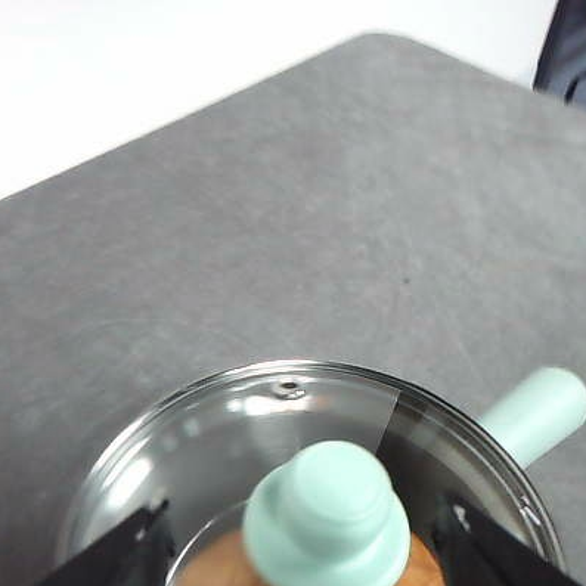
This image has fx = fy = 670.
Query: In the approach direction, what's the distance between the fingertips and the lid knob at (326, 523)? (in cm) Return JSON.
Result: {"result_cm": 4.7}
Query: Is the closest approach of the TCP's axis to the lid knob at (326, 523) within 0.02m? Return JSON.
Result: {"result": false}
